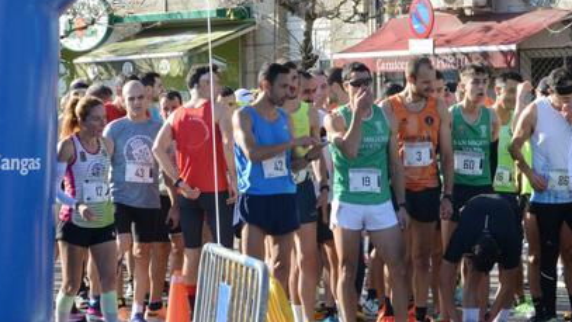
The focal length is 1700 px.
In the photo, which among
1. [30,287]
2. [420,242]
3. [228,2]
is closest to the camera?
[30,287]

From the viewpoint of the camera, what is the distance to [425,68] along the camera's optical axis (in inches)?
456

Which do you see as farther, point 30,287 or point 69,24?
point 69,24

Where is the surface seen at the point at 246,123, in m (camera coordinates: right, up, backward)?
(-0.26, 0.25, -11.22)

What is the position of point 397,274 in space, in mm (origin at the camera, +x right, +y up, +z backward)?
(737, -757, -11272)

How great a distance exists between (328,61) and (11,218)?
2372 centimetres

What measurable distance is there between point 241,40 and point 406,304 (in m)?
23.4

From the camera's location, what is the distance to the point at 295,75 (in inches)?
450

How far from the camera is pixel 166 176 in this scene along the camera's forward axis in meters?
12.9

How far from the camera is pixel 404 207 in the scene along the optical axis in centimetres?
1158

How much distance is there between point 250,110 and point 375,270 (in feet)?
7.76

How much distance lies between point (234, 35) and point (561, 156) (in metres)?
22.6

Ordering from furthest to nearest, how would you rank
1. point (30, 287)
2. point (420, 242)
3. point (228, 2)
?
point (228, 2)
point (420, 242)
point (30, 287)

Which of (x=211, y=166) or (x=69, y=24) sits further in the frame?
(x=69, y=24)

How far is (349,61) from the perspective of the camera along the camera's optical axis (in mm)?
31748

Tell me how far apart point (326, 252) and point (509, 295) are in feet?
9.09

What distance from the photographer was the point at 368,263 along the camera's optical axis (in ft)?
45.9

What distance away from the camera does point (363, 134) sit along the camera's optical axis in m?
11.4

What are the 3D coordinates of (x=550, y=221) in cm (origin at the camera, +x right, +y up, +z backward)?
(183, -42, -1167)

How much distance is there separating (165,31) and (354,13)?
516 centimetres

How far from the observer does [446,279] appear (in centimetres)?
1145

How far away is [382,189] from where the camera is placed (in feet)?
37.3
